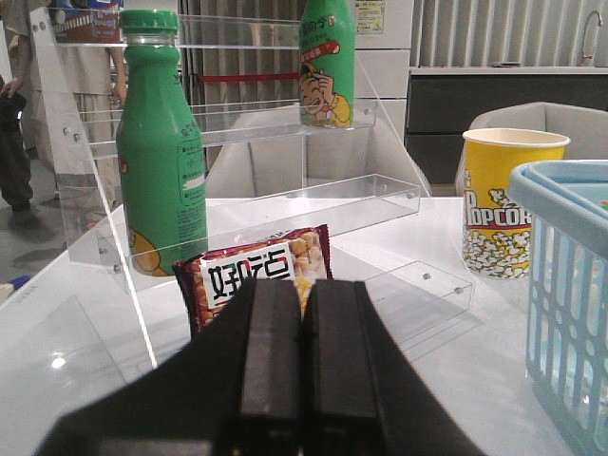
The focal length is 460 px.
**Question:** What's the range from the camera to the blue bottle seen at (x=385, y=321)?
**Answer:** This image doesn't seem to have a blue bottle in it.

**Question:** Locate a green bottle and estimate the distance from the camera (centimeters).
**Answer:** (x=161, y=153), 35.2 centimetres

